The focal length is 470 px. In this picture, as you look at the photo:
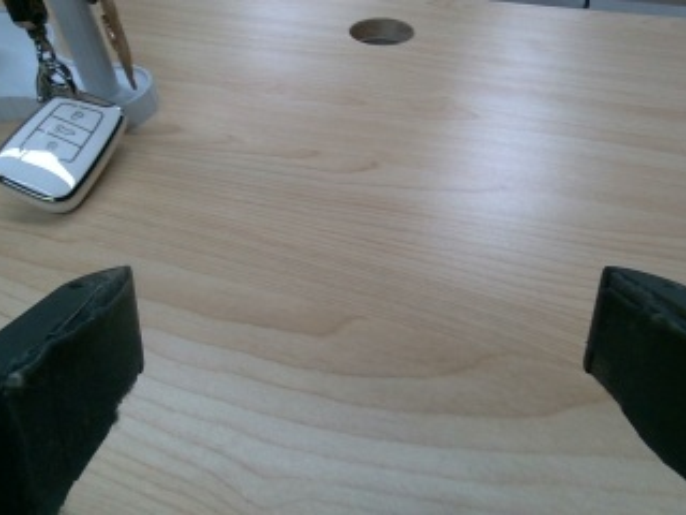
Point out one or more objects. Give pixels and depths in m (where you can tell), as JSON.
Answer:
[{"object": "key fob", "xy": [58, 151], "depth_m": 0.215}, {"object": "short chain", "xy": [46, 65]}]

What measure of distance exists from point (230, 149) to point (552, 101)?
196 mm

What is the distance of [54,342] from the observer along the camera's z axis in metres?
0.064

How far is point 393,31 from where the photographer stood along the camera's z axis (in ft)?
1.209

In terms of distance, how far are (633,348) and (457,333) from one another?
100mm

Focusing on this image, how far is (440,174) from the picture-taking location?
0.241m

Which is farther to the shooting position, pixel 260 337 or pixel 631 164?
pixel 631 164

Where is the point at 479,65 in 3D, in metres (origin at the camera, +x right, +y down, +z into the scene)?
(0.092, -0.130, 0.318)

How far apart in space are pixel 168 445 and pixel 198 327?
0.148ft

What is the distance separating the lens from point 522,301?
189 mm

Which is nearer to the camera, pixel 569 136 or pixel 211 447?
pixel 211 447

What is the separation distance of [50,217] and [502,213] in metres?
0.217

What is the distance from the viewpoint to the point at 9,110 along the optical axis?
0.887 feet

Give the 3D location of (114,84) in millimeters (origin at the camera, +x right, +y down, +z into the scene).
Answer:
(-134, -101, 267)

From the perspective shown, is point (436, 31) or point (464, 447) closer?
point (464, 447)

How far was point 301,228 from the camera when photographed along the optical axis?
21.5 cm

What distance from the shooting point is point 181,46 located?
339mm

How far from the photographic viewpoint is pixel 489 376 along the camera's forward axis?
16.7 cm
